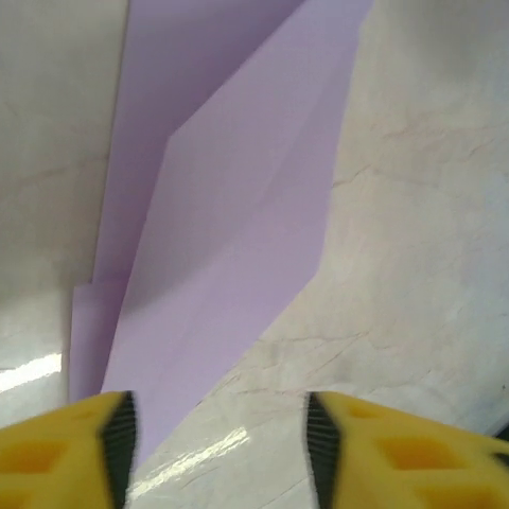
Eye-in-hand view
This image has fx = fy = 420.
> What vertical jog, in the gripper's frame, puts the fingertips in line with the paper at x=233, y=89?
61 millimetres up
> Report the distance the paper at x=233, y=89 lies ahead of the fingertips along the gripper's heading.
approximately 85 millimetres
